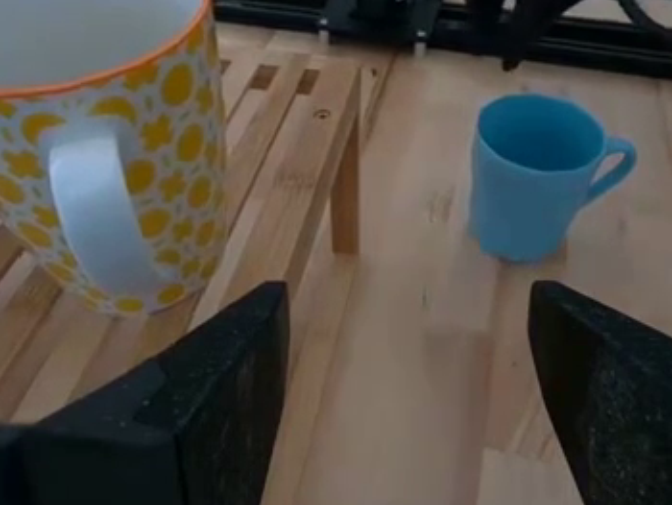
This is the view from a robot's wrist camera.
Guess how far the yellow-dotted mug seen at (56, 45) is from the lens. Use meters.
It's 0.202 meters away.
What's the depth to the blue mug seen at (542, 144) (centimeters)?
Roughly 46.0 centimeters.
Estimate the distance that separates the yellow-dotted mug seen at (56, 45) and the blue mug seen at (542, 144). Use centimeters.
Somewhere around 34.8 centimeters.
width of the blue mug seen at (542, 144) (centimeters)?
I'd estimate 11.8 centimeters.
